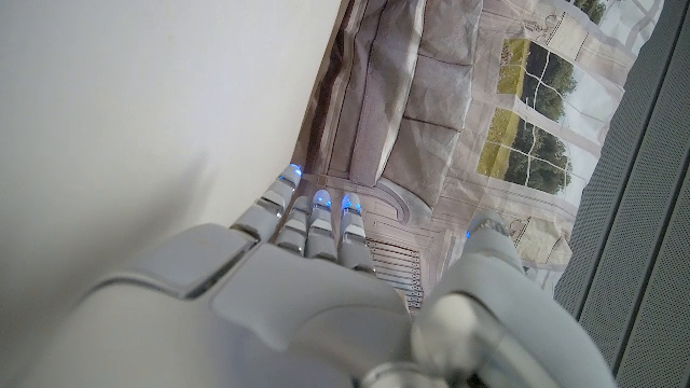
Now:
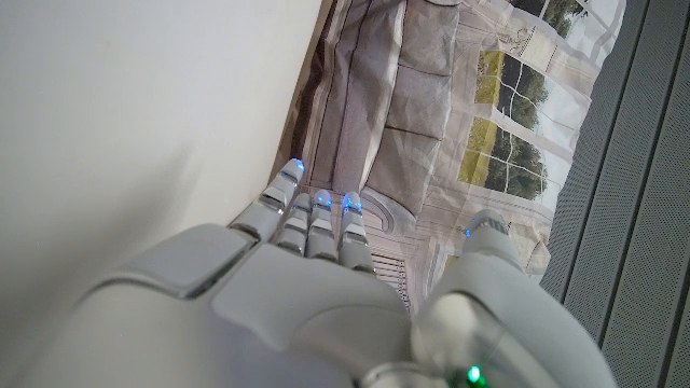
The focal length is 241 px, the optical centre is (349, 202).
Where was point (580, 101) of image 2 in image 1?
[612, 92]
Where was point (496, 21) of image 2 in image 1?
[522, 7]
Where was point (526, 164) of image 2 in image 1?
[550, 157]
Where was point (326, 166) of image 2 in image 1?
[343, 156]
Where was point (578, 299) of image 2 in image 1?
[602, 297]
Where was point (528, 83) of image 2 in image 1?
[555, 72]
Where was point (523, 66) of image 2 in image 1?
[550, 54]
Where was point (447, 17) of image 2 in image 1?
[470, 5]
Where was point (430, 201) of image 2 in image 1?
[447, 193]
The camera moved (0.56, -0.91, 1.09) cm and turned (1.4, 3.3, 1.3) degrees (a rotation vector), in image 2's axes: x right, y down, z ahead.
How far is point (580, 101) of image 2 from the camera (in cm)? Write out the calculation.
Match in image 1: (612, 92)
Lens distortion: small, but non-square pixels can throw off triangulation
Estimated depth ≈ 74.3 cm
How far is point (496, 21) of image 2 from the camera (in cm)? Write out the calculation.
Match in image 1: (522, 7)
Lens distortion: small, but non-square pixels can throw off triangulation
Estimated depth ≈ 69.0 cm
